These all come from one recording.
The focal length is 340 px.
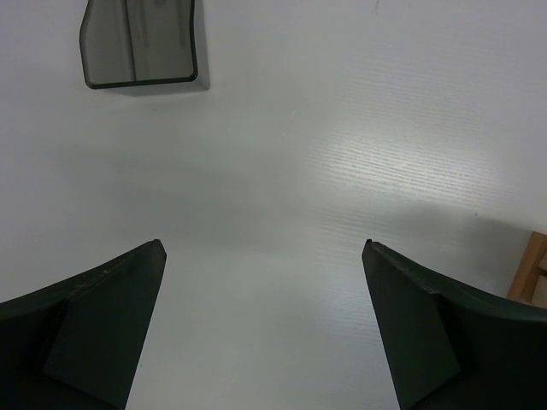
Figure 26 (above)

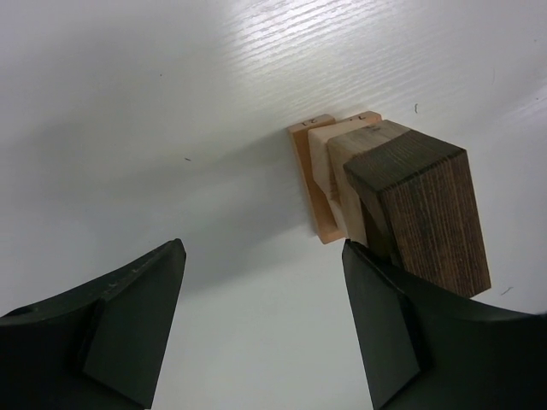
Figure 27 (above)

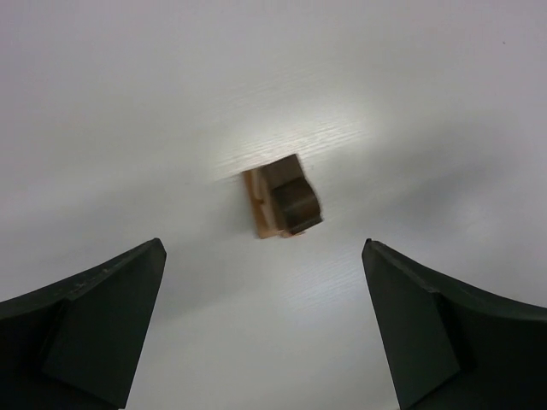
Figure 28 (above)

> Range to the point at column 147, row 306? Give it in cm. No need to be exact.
Around 13 centimetres
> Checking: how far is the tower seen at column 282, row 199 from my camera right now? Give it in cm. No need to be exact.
Around 26 centimetres
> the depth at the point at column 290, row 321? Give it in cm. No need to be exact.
Around 38 centimetres
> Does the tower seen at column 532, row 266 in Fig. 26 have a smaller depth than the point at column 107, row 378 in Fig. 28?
No
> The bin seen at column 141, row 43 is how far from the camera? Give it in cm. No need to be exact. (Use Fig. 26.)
Around 29 centimetres
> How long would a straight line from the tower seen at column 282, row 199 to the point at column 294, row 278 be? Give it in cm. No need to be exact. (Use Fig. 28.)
Around 15 centimetres
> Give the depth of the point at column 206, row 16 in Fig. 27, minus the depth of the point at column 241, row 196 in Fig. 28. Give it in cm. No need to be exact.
-20 centimetres
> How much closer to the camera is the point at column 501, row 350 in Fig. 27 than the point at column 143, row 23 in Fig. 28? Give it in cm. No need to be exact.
28 centimetres
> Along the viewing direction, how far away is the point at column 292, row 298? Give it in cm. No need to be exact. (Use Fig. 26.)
Around 33 centimetres
